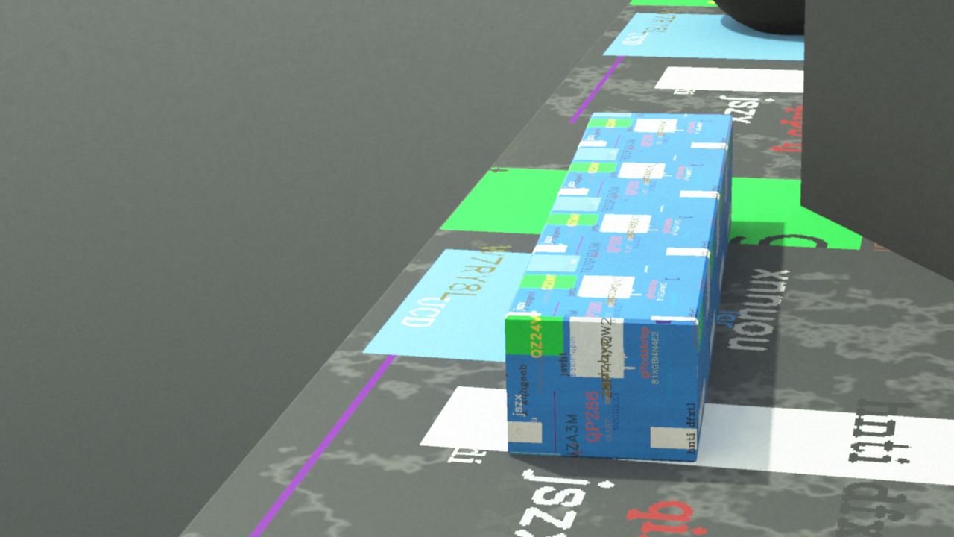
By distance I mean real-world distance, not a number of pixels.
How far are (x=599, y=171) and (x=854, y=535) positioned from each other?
0.575 ft

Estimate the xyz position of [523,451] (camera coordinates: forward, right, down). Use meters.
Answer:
(0.479, 0.011, 0.044)

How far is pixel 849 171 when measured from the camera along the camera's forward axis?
63.3cm

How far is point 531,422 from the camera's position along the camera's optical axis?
0.476 metres

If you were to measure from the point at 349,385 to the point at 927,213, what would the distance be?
0.619 feet

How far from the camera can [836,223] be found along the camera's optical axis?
644 millimetres

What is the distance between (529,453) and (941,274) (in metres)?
0.176

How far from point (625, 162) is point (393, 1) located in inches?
181.71

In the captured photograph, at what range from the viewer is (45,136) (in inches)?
155.70

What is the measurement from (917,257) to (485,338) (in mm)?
142

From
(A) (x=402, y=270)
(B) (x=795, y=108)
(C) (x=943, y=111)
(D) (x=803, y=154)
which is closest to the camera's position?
(C) (x=943, y=111)

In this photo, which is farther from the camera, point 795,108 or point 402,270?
point 402,270

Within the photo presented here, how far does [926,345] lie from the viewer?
541mm

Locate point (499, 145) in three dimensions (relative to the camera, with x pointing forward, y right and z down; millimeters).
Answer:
(3796, 43, -234)

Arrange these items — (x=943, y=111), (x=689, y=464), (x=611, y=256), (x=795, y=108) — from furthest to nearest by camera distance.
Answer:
(x=795, y=108) → (x=943, y=111) → (x=611, y=256) → (x=689, y=464)

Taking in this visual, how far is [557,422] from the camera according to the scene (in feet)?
1.559

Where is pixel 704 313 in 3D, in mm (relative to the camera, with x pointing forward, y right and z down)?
(492, 56, 11)

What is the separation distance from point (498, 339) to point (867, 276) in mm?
119

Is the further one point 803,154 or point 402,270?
point 402,270

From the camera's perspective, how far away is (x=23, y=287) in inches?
121.85

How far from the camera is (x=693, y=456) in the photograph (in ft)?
1.549

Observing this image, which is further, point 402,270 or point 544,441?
point 402,270

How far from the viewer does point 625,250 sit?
511 mm
